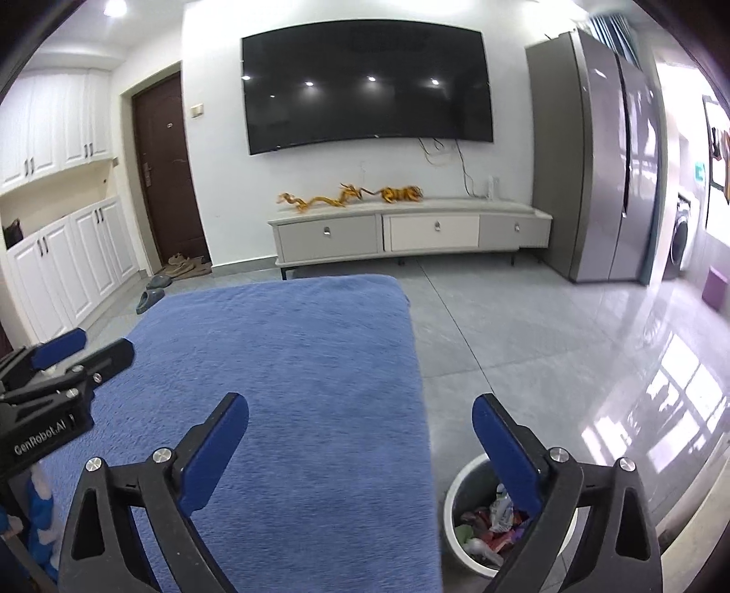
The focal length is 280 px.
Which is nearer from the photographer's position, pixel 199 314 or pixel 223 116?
pixel 199 314

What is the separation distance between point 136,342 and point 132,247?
257.6 centimetres

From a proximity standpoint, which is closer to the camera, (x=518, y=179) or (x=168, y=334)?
(x=168, y=334)

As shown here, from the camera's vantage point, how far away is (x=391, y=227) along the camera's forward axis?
155.6 centimetres

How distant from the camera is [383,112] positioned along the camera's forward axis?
4.453 feet

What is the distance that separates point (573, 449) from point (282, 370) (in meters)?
0.88

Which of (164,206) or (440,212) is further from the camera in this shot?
(164,206)

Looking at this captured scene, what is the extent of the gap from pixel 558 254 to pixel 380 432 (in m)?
1.93

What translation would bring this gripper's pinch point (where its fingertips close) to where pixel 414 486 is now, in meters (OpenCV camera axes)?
(0.047, 0.114, 0.086)

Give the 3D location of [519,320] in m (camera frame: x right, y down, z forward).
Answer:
(0.764, 0.011, 1.195)

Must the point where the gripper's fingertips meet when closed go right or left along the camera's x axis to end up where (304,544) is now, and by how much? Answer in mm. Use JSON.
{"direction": "left", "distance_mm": 47}

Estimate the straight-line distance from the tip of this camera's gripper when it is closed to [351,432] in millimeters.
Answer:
165

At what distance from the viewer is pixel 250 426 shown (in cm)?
28.3

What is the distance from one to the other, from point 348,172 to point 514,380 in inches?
59.01

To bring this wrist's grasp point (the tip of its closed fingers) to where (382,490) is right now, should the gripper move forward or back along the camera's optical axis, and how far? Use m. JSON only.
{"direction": "forward", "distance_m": 0.086}

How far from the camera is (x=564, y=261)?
4.907ft

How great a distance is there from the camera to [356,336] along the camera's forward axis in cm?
40.7

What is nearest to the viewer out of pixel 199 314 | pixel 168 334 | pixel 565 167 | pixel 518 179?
pixel 168 334

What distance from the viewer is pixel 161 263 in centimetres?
239.2

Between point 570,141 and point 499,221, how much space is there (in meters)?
0.78

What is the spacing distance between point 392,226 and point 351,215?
248 millimetres

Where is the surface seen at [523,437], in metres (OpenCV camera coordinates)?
(0.054, 0.039, 0.075)

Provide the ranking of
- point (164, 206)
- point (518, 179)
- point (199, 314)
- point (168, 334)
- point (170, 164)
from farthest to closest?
point (164, 206)
point (170, 164)
point (518, 179)
point (199, 314)
point (168, 334)

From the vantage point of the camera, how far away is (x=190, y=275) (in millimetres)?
2029

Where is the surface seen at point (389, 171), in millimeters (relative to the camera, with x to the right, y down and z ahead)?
(187, -940, 1625)

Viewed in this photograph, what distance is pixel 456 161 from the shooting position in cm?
159.3

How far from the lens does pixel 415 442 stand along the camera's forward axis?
0.837 ft
